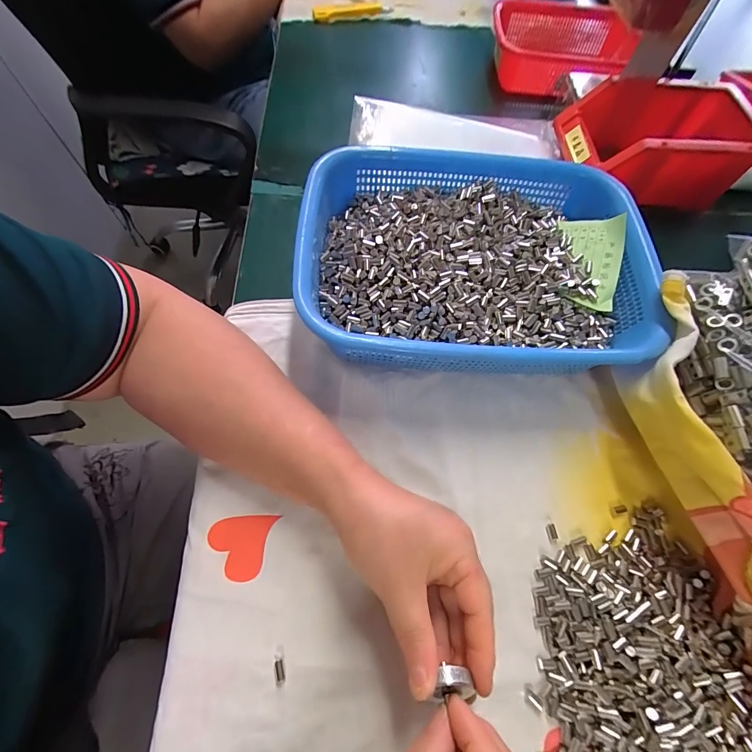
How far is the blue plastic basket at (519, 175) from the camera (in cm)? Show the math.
Endpoints: (293, 252), (661, 271)
Real size ≈ 32.3 cm
Size in pixels = √((661 - 293)² + (271 - 252)²) = 368 px
Focal length ≈ 370 px
Depth = focal length · real size / size in pixels = 370 · 32.3 / 368 = 32.5 cm
